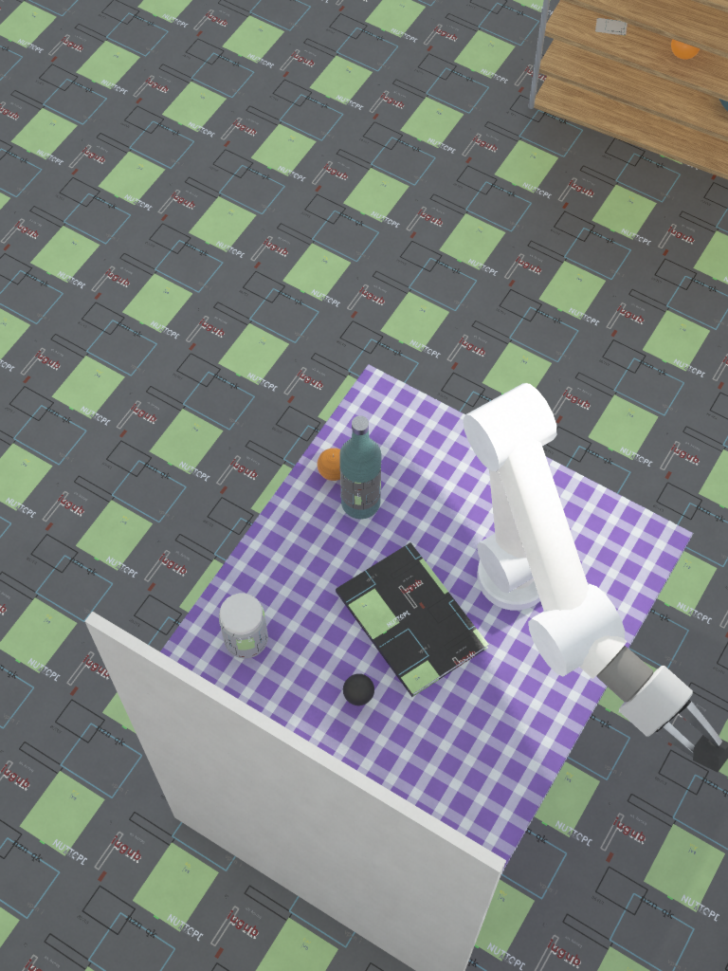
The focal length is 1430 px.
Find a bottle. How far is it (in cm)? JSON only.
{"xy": [360, 472], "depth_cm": 258.0}
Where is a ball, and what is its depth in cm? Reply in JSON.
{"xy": [358, 689], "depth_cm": 252.9}
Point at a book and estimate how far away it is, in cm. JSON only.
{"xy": [411, 619], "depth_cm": 263.2}
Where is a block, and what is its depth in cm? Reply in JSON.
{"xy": [710, 754], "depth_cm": 221.2}
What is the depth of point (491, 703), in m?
2.575
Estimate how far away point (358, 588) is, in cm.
266.1
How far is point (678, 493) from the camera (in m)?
3.712
